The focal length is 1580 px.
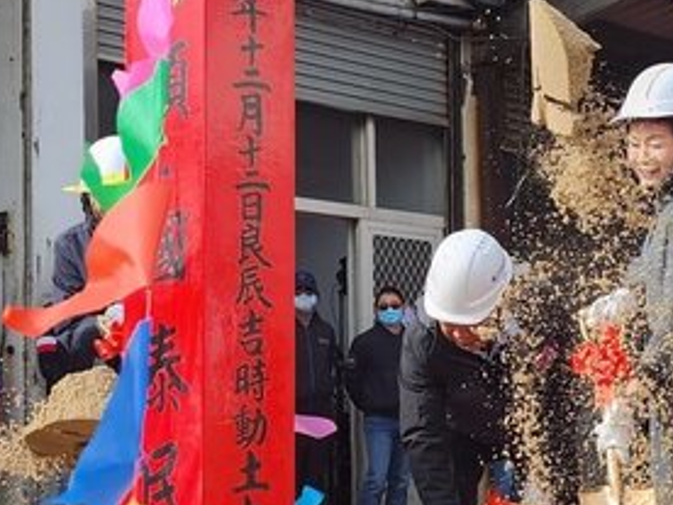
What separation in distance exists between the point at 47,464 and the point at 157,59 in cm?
128

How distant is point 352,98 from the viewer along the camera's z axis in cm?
963

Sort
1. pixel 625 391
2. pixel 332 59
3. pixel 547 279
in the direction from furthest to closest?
pixel 332 59
pixel 547 279
pixel 625 391

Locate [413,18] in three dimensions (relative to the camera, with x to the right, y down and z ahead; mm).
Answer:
(466, -1446, 9918)

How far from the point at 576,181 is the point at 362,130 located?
381 cm

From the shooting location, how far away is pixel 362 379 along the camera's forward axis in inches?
360

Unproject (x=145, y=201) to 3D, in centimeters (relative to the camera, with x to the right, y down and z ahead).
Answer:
(-39, -11, 324)

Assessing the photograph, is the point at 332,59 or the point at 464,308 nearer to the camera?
the point at 464,308

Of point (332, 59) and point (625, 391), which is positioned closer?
point (625, 391)

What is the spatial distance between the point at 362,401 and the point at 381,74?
2.08 meters

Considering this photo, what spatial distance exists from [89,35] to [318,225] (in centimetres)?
229

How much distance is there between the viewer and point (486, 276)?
519 centimetres

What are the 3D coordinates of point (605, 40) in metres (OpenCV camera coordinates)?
(1.69, -1.34, 10.26)

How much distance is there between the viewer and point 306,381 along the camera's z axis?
26.9 ft

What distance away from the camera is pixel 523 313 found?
5434 millimetres

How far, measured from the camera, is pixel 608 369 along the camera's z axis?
184 inches

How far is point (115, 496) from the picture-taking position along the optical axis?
3.20m

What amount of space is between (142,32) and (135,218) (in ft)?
1.42

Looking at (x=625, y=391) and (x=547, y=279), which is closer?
(x=625, y=391)

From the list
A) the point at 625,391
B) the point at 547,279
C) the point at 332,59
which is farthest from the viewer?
the point at 332,59

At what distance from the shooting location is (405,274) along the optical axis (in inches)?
393

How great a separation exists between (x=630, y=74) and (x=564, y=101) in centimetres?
457

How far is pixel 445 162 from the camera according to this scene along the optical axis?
405 inches
